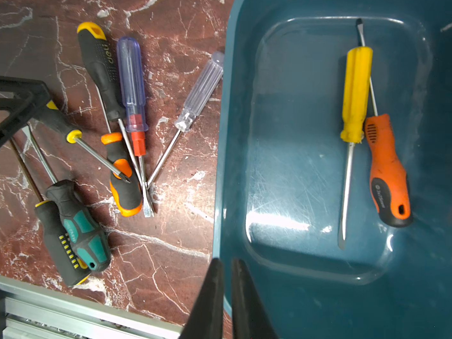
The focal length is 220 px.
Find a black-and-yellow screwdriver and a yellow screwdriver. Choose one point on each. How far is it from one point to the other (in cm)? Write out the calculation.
Black-and-yellow screwdriver: pixel (97, 56), depth ≈ 19.6 cm
Yellow screwdriver: pixel (361, 54), depth ≈ 16.1 cm
Difference in the image plane ≈ 21.9 cm
Depth difference = 19.6 - 16.1 = 3.5 cm
Total distance = √(difference in the image plane² + depth difference²) = √(21.9² + 3.5²) = 22.2 cm
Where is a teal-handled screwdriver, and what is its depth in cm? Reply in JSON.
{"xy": [87, 235], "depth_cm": 22.5}
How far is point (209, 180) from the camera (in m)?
0.22
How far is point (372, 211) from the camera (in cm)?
18.9
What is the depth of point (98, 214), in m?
0.25
